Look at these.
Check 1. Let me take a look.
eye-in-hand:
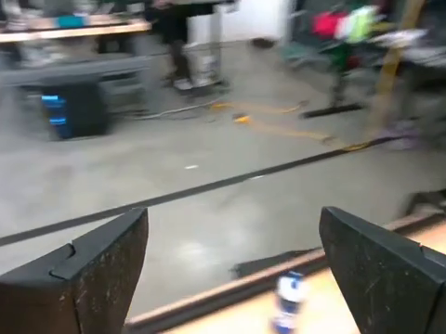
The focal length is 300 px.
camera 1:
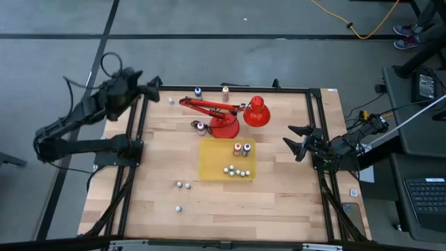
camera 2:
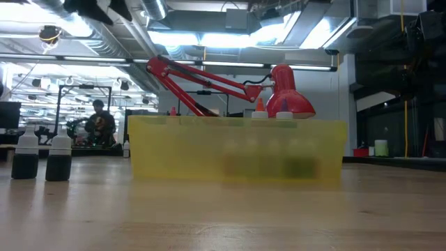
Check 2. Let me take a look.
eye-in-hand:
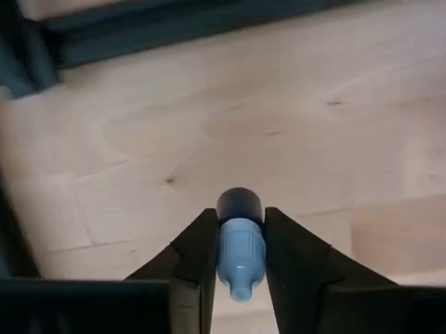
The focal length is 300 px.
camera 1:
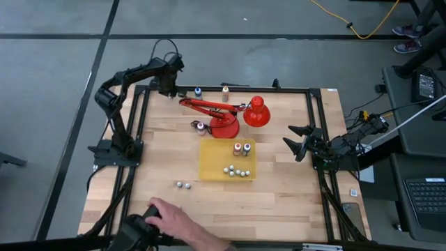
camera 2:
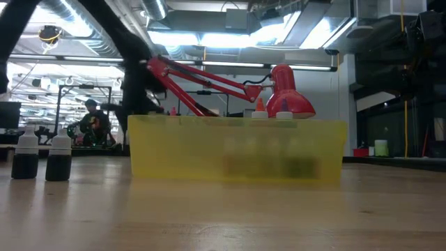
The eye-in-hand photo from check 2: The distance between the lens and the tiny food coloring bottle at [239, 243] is 0.09 m.
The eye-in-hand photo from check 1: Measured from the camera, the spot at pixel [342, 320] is 0.44 m away.
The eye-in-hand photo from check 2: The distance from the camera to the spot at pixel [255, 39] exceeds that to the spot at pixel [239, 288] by 0.06 m.
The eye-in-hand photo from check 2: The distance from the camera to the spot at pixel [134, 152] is 0.16 m.
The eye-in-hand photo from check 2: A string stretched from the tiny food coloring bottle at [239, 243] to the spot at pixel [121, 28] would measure 0.11 m.
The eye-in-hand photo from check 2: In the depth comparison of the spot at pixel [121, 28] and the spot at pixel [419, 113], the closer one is the spot at pixel [121, 28].
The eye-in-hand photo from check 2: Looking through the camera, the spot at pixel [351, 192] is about 0.17 m away.
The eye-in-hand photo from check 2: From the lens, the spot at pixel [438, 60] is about 0.15 m away.
